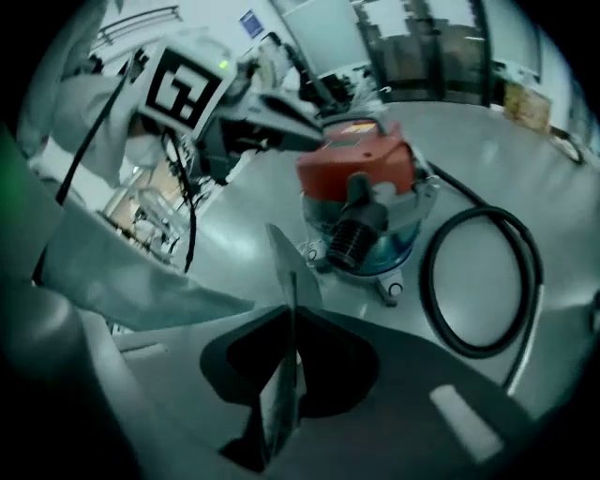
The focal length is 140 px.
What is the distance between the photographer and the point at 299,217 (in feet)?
2.858

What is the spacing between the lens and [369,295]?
449 mm

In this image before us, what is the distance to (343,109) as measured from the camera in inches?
62.55

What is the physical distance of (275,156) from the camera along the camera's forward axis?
188.2cm

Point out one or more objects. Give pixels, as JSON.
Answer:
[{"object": "black hose socket", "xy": [353, 224]}]

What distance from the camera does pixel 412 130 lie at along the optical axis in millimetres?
847

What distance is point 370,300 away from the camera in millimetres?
439

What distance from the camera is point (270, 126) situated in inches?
4.92

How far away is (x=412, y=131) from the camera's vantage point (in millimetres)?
837
